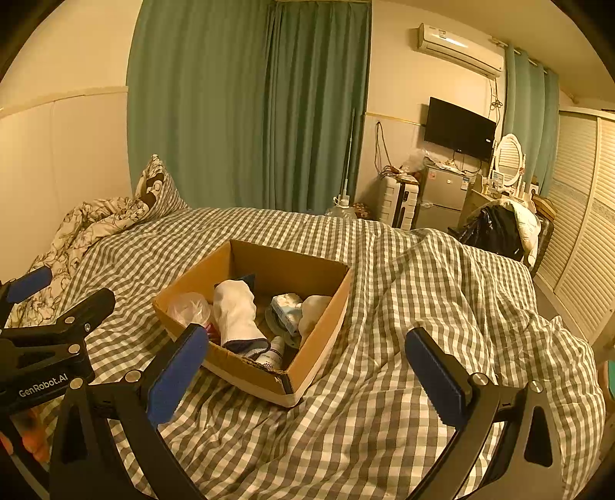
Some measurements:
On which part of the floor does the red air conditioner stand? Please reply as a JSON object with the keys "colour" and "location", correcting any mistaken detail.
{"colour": "white", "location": "mounted high on the wall, not on the floor"}
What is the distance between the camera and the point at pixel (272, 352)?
27.1 cm
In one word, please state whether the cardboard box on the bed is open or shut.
Open
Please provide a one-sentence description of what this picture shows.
The picture shows a bedroom in which a container of assorted items rests on a bed with checkered bedding, with dark gripper jaws visible in the foreground.
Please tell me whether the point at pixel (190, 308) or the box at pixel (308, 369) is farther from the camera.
the point at pixel (190, 308)
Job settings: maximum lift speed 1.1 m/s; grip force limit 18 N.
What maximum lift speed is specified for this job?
The maximum lift speed specified for this job is 1.1 m/s.
